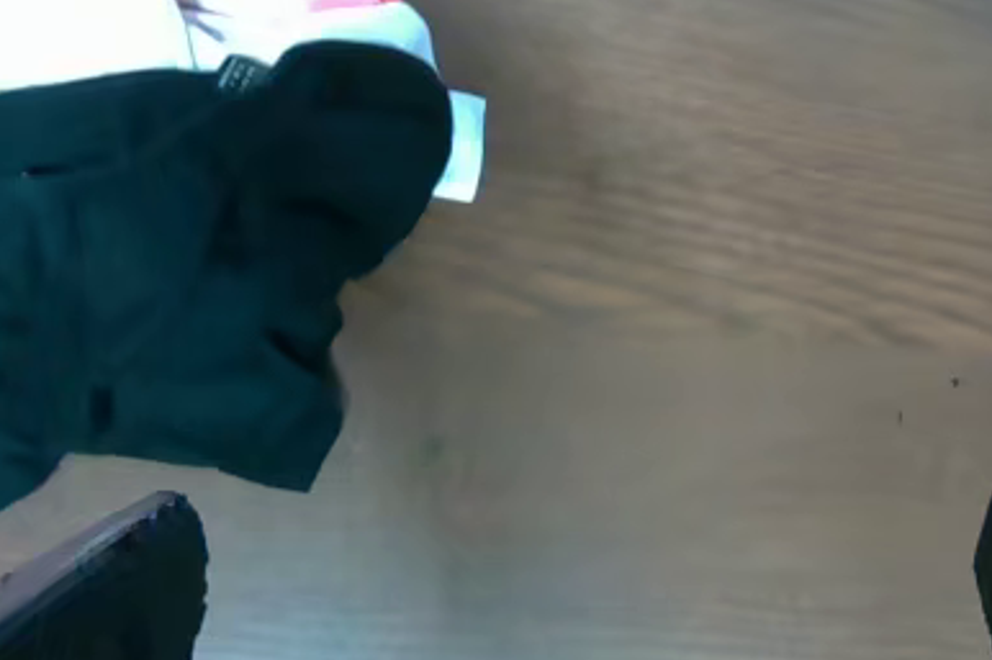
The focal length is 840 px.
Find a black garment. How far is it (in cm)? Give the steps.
Pixel: (50, 270)
Edge pixels: (68, 86), (113, 453)
Size in the image = √((113 - 68)² + (453 - 86)²) = 370 px
Actual size ≈ 14.3 cm
Distance = focal length × actual size / size in the image = 840 × 14.3 / 370 = 32.5 cm
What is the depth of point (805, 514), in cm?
38.6
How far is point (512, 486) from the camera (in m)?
0.362
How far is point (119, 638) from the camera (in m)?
0.080
